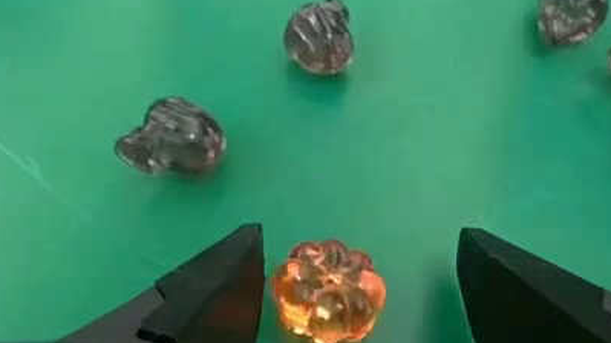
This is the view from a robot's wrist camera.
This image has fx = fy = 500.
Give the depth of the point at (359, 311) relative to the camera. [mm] about 98 millimetres
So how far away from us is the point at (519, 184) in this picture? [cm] about 12.7 centimetres
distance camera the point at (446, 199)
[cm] about 12.4 centimetres
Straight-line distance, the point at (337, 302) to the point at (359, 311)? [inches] about 0.2 inches
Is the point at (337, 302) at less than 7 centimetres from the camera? no
